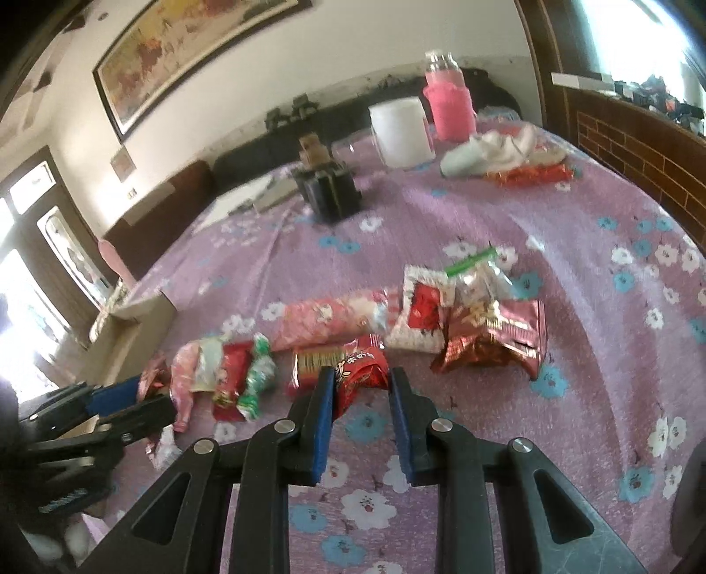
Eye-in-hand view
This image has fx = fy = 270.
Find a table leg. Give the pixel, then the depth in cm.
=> The camera can't see the table leg from here.
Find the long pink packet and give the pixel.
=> (336, 320)
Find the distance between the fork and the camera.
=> No fork in view, so I can't say.
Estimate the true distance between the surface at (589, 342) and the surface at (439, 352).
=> 9.7 cm.
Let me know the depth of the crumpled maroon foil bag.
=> 12.2 cm.
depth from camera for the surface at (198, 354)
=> 20.6 cm.
